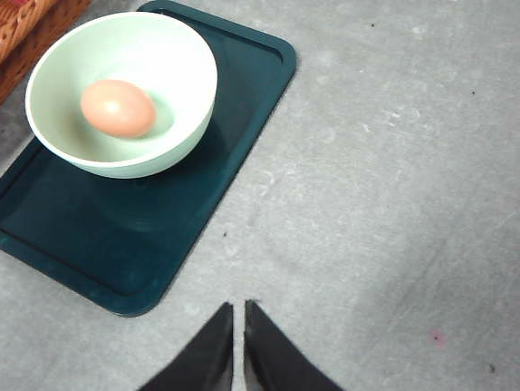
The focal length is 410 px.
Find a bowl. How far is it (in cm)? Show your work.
Pixel: (150, 50)
Edge pixels: (31, 76), (211, 110)
Apparent size = sqrt((211 - 31)^2 + (110 - 76)^2) = 183 px
Physical size: about 13.5 cm
Depth = focal length * physical size / apparent size = 410 * 13.5 / 183 = 30.2 cm
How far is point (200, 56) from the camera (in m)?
0.30
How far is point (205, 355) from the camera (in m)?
0.09
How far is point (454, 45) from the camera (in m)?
0.36
